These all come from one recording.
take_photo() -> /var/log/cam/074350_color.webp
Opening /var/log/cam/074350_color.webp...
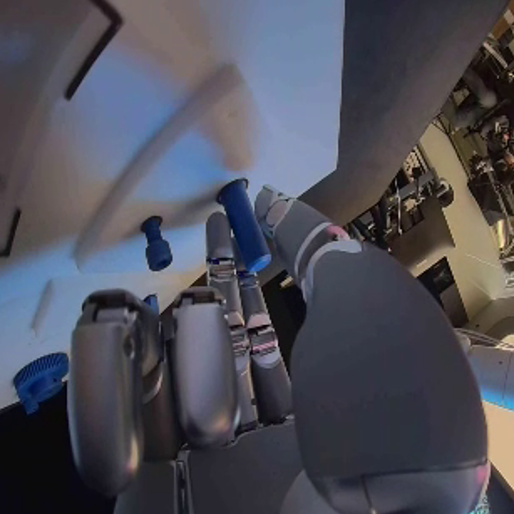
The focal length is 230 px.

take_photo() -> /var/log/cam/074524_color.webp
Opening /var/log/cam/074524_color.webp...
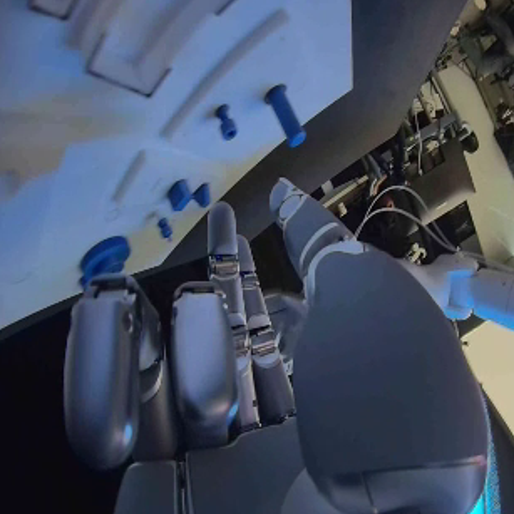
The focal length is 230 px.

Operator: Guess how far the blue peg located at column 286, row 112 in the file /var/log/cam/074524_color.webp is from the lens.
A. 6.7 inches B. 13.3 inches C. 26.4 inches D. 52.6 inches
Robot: A.
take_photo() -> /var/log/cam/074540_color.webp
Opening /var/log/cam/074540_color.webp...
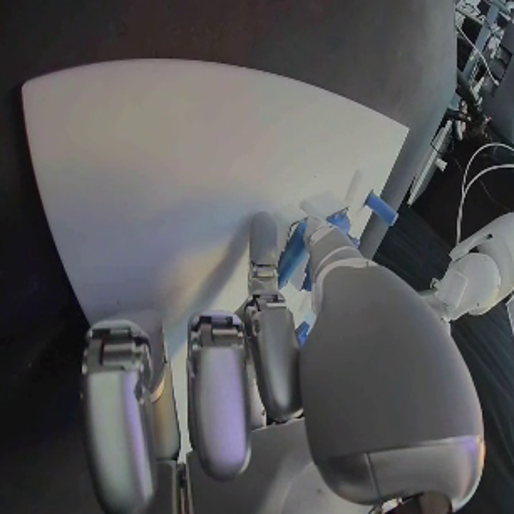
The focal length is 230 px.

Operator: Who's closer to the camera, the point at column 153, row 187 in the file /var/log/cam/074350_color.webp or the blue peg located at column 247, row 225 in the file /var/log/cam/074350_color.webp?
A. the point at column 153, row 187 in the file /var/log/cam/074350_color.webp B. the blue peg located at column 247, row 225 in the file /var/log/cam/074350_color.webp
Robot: A.
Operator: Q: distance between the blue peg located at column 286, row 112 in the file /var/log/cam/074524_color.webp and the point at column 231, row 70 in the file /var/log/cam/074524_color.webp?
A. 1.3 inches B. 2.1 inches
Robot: B.
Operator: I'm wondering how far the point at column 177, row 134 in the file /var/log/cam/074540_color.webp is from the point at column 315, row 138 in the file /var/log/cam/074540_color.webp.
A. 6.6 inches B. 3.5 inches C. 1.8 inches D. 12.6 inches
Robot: B.
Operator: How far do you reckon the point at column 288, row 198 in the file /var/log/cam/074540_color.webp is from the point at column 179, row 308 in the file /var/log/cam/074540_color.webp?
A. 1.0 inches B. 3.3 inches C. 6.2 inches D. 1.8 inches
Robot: B.
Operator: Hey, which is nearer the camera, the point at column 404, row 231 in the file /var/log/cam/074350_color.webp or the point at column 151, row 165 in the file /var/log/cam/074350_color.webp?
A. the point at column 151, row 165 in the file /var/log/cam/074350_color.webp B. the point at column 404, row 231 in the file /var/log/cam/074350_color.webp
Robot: A.
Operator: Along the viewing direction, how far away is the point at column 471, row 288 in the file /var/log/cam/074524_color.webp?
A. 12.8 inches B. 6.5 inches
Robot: A.
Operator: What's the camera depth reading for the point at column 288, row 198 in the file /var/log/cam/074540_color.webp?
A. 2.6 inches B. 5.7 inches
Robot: B.
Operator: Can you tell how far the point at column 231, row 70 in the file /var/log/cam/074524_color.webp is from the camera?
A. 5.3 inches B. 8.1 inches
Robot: A.
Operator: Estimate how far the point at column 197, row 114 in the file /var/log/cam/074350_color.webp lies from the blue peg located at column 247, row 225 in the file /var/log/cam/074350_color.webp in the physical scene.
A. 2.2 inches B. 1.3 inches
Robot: A.
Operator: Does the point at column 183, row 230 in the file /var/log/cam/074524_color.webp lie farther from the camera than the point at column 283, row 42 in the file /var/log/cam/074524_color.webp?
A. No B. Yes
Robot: B.
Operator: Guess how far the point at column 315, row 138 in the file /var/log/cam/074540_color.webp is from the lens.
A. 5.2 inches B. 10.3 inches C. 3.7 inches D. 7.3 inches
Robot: A.
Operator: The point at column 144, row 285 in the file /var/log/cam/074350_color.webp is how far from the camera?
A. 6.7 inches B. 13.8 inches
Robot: A.
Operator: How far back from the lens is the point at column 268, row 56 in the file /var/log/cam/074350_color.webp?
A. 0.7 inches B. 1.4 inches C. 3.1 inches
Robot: C.
